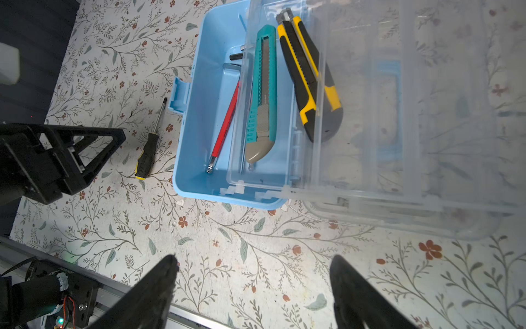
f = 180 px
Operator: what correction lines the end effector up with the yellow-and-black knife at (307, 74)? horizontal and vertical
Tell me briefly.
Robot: Jog 58 millimeters right and 76 millimeters up.
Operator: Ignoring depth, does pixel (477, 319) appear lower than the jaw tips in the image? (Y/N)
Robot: Y.
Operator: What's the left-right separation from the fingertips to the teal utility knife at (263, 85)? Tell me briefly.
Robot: Should be 14 millimeters right.
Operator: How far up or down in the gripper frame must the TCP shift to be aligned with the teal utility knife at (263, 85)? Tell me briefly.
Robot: Around 64 millimeters up, I think.
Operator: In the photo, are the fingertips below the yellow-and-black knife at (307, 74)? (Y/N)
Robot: Y.
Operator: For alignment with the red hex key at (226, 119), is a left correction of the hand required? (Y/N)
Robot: Y
